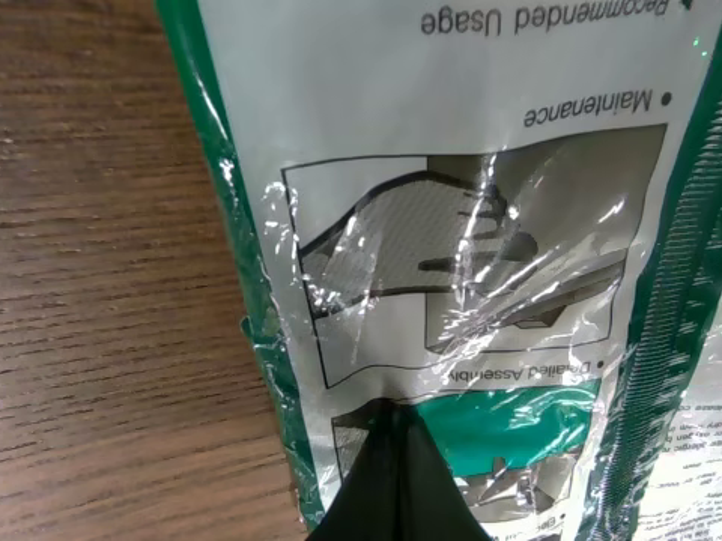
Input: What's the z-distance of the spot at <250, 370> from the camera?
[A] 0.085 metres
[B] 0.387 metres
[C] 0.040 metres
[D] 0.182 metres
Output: A
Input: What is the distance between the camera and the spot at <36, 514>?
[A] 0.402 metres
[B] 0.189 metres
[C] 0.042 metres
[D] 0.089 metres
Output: D
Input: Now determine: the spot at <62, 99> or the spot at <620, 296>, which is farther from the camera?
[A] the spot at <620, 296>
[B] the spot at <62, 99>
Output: A
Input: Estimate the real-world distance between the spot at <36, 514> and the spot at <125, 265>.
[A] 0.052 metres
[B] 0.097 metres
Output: A
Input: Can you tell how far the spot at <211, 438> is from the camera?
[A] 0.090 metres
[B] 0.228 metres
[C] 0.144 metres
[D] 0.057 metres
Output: A
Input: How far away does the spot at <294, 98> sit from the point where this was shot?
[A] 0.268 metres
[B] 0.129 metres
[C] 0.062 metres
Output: C
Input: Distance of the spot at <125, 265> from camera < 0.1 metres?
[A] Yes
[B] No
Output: A
